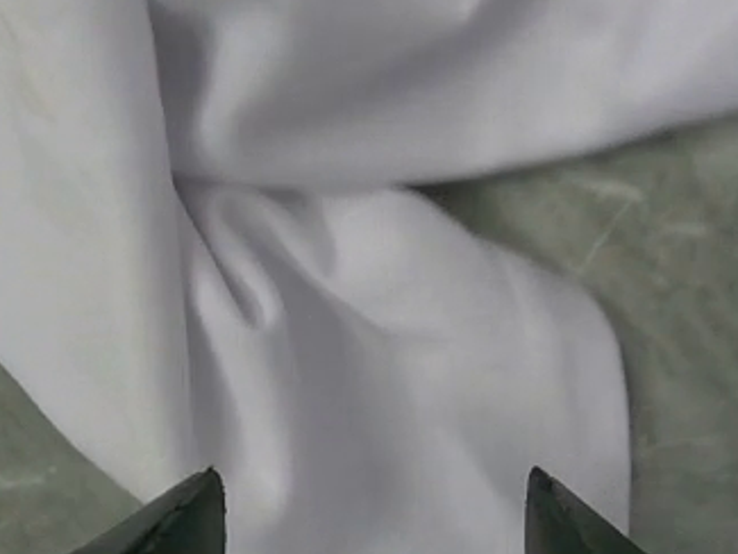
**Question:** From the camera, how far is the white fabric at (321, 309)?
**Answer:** about 0.18 meters

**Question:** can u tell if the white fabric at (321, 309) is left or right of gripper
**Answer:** left

